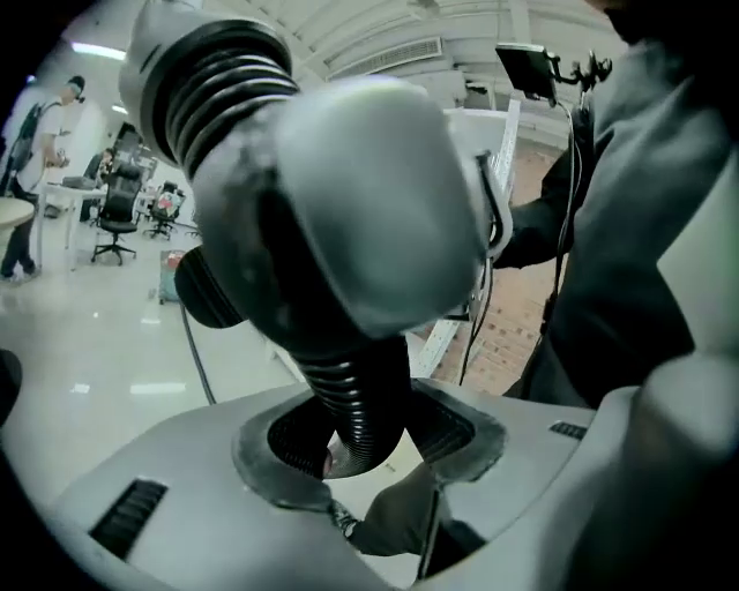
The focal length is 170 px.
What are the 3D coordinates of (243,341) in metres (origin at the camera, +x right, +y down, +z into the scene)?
(-1.059, 0.383, 1.235)

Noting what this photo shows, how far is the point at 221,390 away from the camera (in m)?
0.744

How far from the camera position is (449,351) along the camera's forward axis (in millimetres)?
1211

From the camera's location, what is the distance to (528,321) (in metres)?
0.953

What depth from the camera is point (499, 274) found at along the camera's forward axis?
109.4 centimetres

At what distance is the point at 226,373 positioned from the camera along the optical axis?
2.873ft

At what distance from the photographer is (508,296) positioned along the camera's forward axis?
1041mm

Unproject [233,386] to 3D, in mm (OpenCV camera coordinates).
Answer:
(-829, 554, 825)

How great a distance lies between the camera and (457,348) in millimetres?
1181

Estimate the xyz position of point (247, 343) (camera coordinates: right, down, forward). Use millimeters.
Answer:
(-1015, 400, 1239)

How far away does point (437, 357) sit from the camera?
0.637 m

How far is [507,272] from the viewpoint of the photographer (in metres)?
1.064
